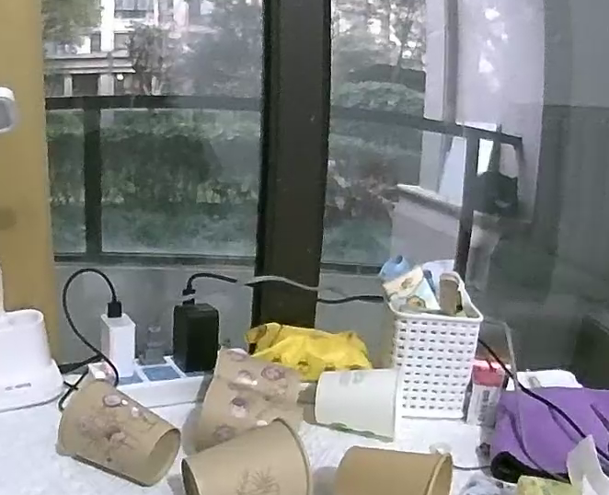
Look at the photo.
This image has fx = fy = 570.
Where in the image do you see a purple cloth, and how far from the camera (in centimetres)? (586,417), 52.8 cm
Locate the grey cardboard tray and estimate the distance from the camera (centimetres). not in frame
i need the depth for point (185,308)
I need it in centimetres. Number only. 58.1
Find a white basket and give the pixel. (438,348)
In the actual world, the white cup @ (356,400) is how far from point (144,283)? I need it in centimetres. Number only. 34.4
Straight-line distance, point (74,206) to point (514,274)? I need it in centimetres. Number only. 64.6
